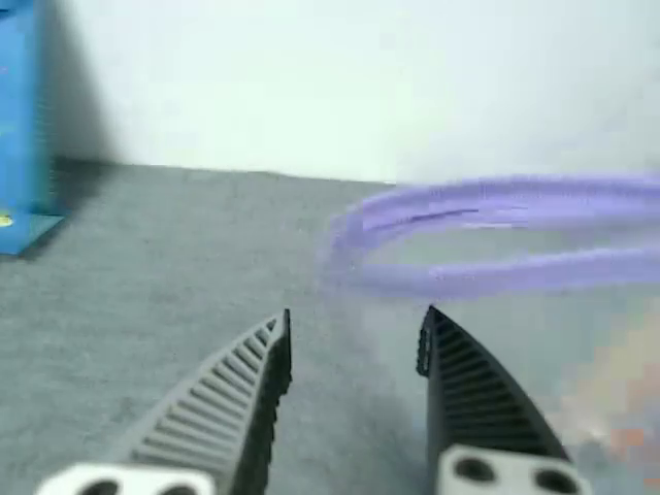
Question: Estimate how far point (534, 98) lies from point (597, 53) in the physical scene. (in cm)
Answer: 6.4 cm.

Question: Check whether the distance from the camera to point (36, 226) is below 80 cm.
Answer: Yes.

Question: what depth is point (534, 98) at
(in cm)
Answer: 46.6 cm.

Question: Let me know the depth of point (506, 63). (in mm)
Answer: 444 mm.

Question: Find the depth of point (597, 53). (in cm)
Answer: 43.4 cm.

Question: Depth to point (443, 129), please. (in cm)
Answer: 49.3 cm.

